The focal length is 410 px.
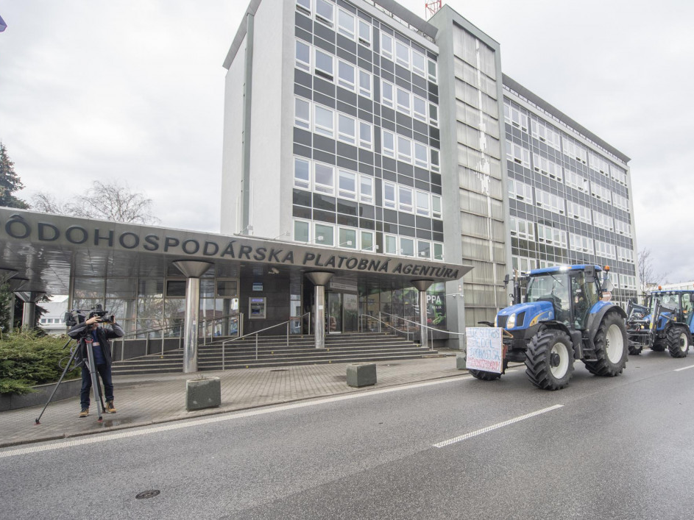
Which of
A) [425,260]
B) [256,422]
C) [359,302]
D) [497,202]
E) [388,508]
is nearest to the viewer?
[388,508]

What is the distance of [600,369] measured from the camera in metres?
10.1

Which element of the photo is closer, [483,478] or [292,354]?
[483,478]

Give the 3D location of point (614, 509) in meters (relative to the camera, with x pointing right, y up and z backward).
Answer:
(2.28, -2.13, -3.45)

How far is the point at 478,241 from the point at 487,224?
184 cm

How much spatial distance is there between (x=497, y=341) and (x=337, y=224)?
14355mm

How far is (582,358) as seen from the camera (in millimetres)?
9885

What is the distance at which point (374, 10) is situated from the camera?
26.4m

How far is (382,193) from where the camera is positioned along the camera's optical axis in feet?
81.4

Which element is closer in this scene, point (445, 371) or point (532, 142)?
point (445, 371)

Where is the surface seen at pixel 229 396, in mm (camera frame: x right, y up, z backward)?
(-2684, -3143, -9369)

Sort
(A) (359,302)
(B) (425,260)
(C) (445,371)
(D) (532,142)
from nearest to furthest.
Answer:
1. (C) (445,371)
2. (B) (425,260)
3. (A) (359,302)
4. (D) (532,142)

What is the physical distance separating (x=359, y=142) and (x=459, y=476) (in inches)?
872

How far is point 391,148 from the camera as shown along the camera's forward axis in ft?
85.1

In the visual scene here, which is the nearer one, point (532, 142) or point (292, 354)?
point (292, 354)

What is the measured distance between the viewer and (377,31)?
87.6 feet

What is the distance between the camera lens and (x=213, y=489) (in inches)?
161

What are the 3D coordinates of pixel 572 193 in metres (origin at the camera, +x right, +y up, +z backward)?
(23.10, 6.79, -41.41)

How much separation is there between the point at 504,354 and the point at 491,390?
3.10 feet

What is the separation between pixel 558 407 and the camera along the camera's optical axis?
7.09m

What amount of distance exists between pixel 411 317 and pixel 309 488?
70.1 feet

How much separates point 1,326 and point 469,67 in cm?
3275

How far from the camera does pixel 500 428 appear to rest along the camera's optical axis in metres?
5.91
